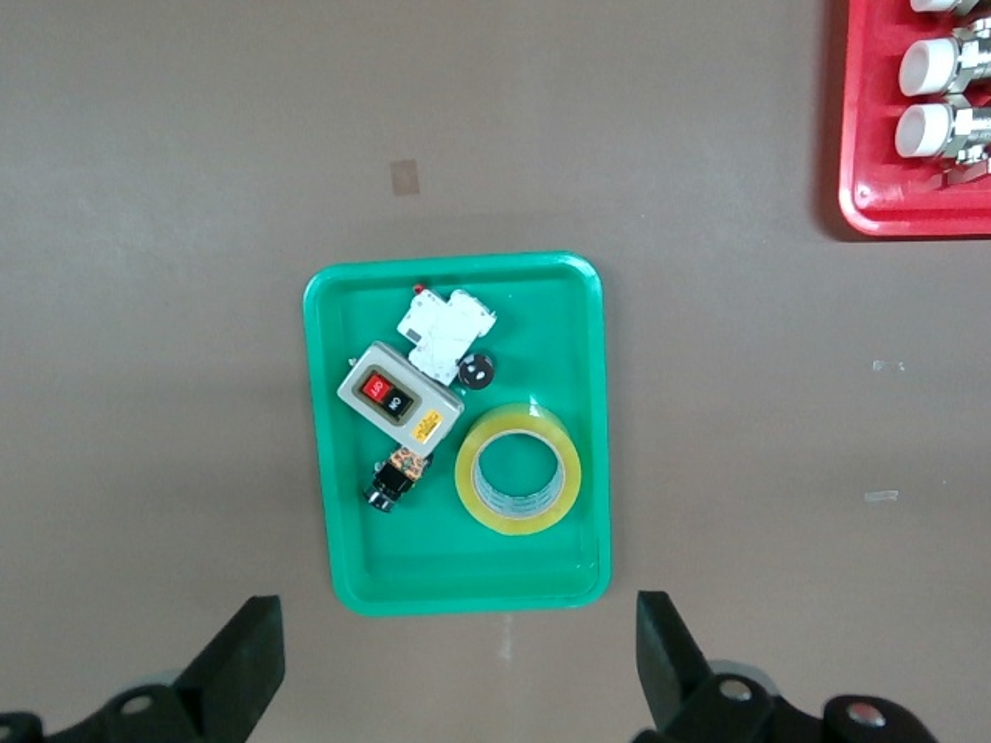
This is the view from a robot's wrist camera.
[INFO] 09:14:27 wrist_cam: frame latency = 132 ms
Give the horizontal offset in the image from the fingertips to the tape at (521, 466). Roughly is fine. Answer: right 3 cm
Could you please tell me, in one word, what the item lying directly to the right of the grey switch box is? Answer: Tape
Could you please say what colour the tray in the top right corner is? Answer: The tray in the top right corner is red.
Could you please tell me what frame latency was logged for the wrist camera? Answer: 132 ms
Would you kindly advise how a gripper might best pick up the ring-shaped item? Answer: Pinch the ring's wall gently
